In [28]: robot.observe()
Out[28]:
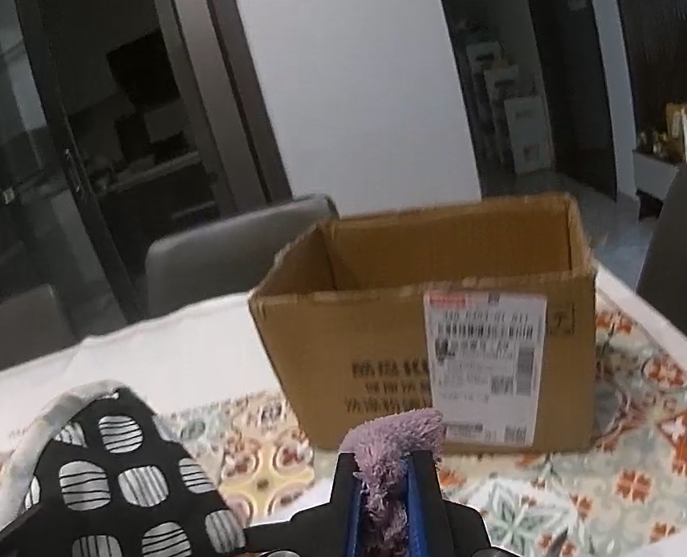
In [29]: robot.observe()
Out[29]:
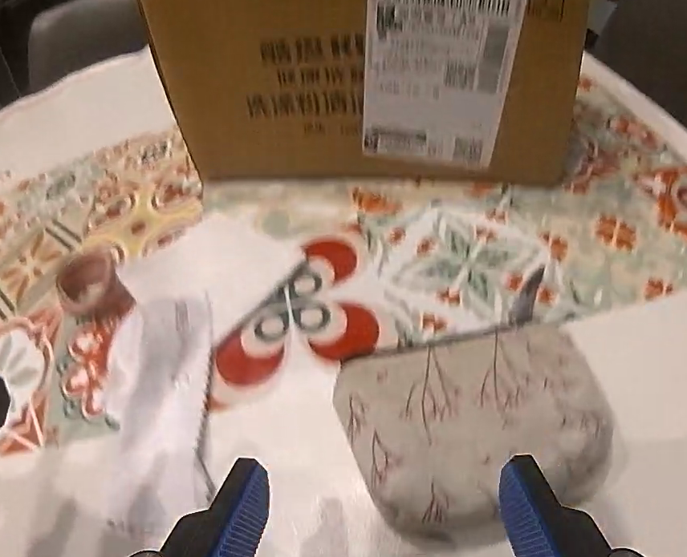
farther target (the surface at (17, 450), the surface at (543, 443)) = The surface at (17, 450)
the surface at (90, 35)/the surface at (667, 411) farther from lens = The surface at (90, 35)
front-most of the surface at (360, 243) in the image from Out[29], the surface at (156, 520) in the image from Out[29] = The surface at (156, 520) in the image from Out[29]
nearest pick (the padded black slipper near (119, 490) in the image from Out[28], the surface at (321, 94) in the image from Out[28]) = The padded black slipper near (119, 490) in the image from Out[28]
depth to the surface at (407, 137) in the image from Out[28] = 1.47 m
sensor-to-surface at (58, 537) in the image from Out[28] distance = 0.12 m
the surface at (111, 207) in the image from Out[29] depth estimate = 0.32 m
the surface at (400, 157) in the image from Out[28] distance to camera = 1.50 m
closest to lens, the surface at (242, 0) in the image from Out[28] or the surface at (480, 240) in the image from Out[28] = The surface at (480, 240) in the image from Out[28]
